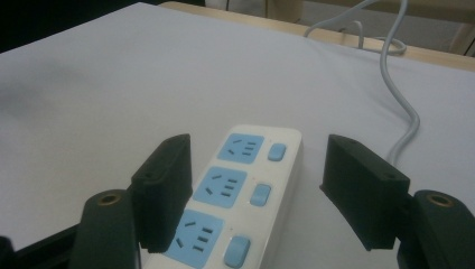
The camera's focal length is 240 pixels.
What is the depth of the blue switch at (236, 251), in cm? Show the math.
Real span ≈ 1.1 cm
Opposite edges: (228, 249), (246, 255)
Apparent span = √((246 - 228)² + (255 - 249)²) = 19 px
Depth = focal length × real span / apparent span = 240 × 1.1 / 19 = 13.9 cm
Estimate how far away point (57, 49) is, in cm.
44.8
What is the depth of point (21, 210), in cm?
22.0
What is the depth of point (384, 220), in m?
0.070
